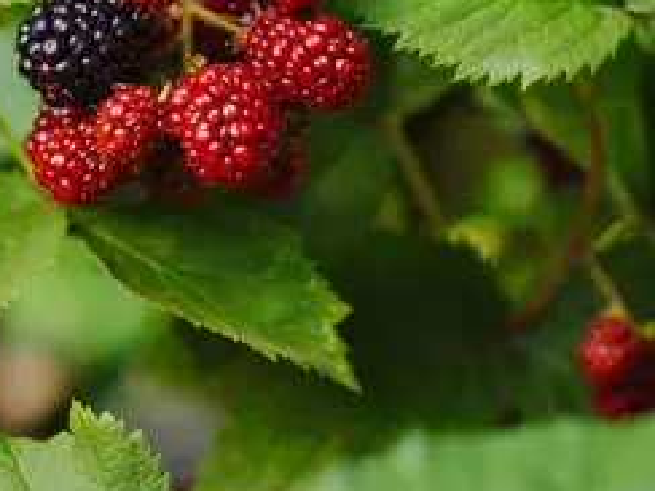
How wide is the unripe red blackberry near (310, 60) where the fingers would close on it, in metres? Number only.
0.019
